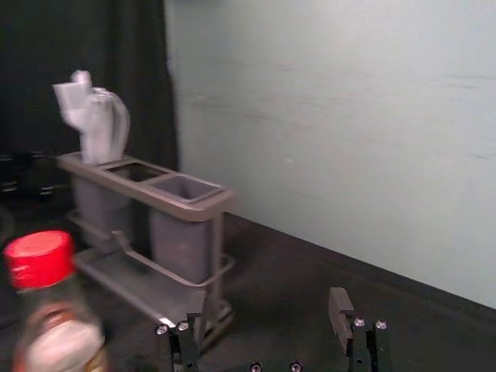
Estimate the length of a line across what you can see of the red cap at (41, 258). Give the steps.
Actual span ≈ 3.3 cm
Edge pixels: (34, 233), (49, 285)
Span in the image = √((49 - 34)² + (285 - 233)²) = 54 px
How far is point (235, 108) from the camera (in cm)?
88.6
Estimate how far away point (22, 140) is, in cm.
80.4
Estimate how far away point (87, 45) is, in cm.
82.9
